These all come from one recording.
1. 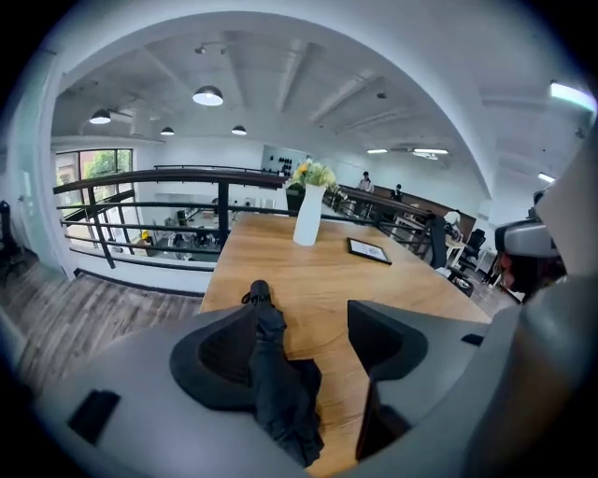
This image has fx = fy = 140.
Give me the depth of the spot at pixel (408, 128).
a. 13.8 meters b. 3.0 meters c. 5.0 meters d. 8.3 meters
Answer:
b
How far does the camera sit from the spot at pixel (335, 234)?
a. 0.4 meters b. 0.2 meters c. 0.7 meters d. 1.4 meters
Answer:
c
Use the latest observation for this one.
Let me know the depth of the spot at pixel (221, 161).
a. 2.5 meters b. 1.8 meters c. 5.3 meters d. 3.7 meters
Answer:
c
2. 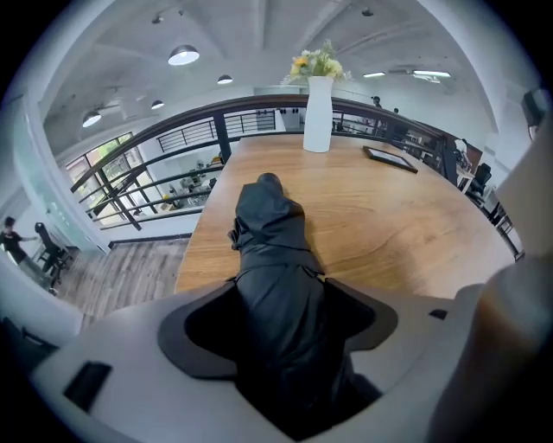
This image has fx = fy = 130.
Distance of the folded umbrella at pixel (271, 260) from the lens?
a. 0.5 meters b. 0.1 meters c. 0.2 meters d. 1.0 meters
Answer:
b
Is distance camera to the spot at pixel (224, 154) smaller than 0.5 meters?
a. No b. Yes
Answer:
a
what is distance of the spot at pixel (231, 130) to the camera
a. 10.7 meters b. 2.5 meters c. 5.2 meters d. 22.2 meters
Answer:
c
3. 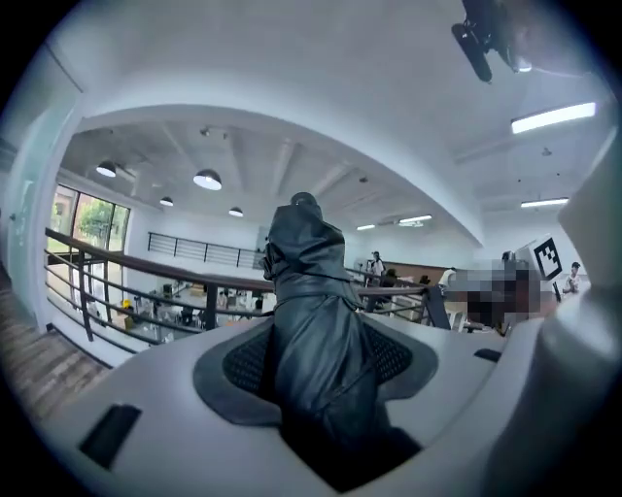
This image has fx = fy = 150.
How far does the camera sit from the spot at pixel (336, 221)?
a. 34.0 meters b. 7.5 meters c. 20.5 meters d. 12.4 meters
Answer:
b
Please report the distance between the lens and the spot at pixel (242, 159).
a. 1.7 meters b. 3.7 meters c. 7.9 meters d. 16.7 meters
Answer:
b
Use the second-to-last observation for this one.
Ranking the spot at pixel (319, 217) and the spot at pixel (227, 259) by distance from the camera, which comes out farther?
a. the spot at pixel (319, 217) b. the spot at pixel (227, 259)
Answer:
a
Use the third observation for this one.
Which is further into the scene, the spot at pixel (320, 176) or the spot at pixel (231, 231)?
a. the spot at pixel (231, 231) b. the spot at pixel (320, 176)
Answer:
a
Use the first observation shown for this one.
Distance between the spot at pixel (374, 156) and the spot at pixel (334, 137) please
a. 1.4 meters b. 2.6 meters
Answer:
b
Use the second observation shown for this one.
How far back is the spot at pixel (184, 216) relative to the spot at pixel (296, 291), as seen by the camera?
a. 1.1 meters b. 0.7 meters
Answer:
a
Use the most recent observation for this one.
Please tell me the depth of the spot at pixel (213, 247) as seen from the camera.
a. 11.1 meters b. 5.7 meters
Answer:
b
